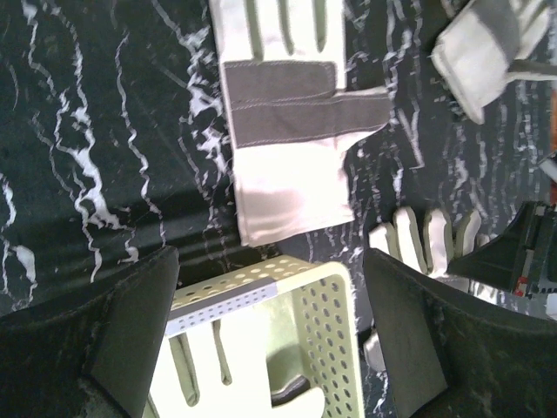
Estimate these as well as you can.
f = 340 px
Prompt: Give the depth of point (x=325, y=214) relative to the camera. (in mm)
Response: Close to 342 millimetres.

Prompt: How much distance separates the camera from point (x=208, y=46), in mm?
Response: Maybe 280 millimetres.

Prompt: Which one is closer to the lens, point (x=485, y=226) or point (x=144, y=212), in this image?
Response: Point (x=144, y=212), by the look of it.

